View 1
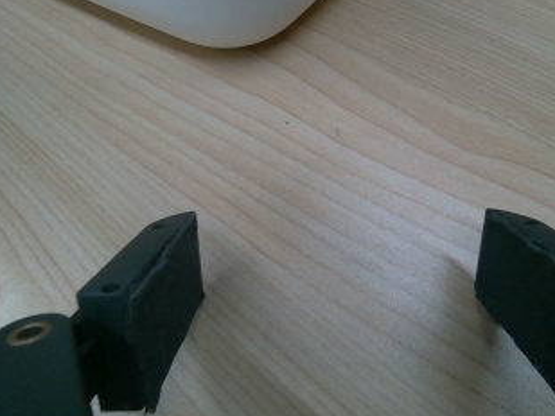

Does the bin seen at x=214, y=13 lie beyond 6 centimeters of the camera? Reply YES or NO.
YES
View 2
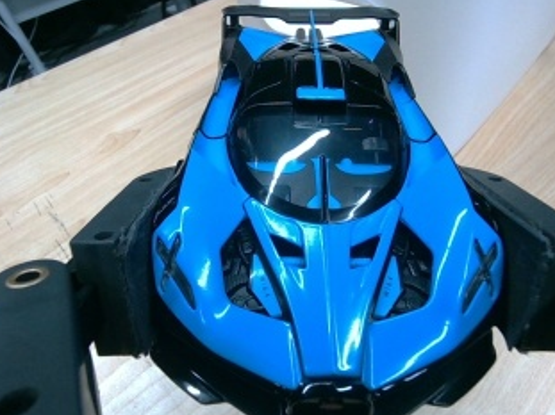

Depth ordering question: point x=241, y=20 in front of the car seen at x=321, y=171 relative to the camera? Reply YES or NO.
NO
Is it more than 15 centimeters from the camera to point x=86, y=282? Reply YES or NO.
NO
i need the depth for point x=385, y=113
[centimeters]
8.7
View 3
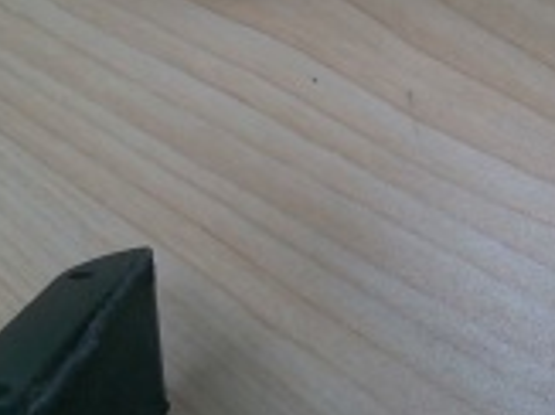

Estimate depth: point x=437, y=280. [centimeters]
11.3
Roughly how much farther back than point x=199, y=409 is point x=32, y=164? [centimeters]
2.6
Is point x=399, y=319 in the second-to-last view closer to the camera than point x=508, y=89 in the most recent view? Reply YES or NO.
YES
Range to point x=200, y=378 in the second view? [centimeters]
7.3
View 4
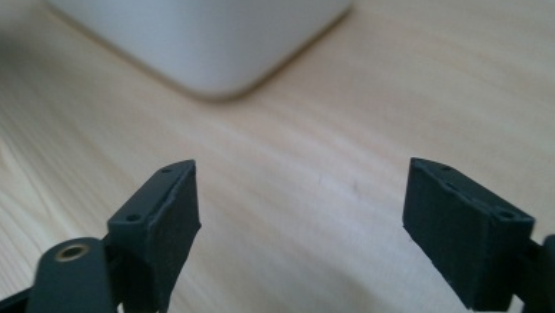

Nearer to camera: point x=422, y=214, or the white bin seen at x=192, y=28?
point x=422, y=214
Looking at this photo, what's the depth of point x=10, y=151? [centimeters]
17.0
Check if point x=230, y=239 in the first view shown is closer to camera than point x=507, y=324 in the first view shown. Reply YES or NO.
NO
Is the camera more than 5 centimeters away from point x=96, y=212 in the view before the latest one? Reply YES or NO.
YES
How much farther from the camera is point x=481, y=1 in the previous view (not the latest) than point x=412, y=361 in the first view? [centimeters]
4.8
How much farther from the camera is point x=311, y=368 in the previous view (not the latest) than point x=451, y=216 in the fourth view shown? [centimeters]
3.3
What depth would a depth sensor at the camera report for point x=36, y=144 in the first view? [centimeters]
13.7
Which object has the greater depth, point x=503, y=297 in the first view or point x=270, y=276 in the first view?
point x=270, y=276 in the first view
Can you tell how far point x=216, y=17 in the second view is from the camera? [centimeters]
46.7
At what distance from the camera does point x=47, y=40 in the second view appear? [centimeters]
178.3
